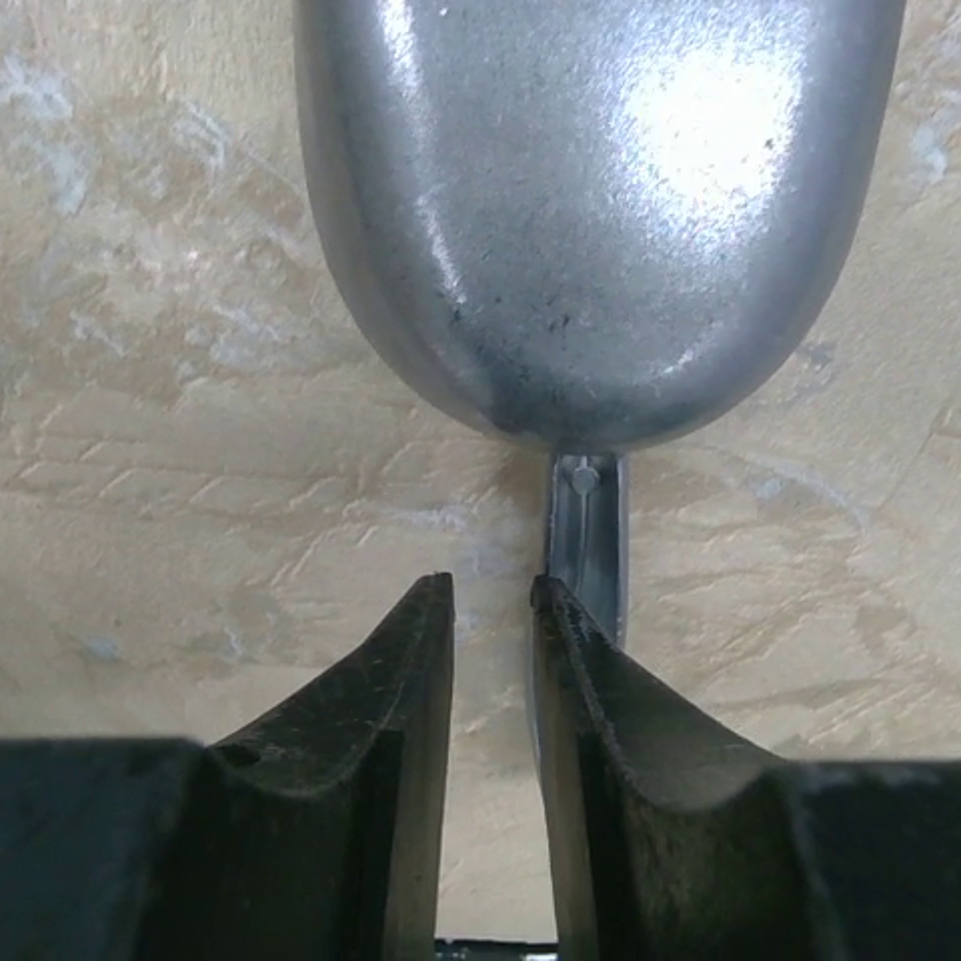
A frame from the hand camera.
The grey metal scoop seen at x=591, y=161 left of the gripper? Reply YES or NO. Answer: NO
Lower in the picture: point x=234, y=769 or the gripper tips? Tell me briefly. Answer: In the picture, point x=234, y=769 appears lower than the gripper tips.
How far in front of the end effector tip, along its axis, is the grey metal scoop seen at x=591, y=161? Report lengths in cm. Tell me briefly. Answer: Approx. 1.3 cm.
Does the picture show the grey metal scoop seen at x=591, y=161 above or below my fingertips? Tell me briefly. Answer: In the picture, the grey metal scoop seen at x=591, y=161 is above the fingertips.
